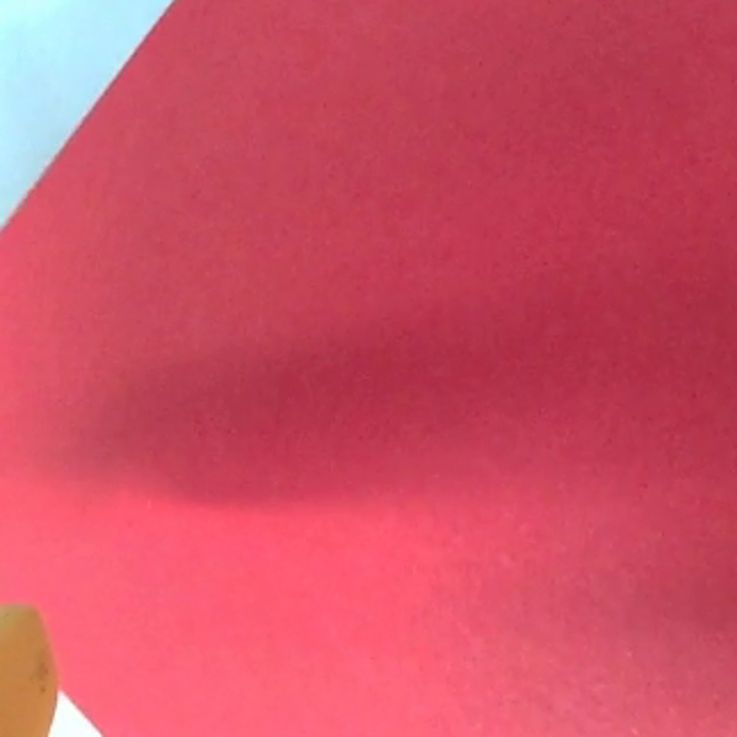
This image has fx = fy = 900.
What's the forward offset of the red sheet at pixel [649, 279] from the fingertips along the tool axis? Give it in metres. Roughly 0.013 m.
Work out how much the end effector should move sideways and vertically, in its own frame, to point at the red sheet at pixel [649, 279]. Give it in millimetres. It's 18 mm right and 36 mm up.
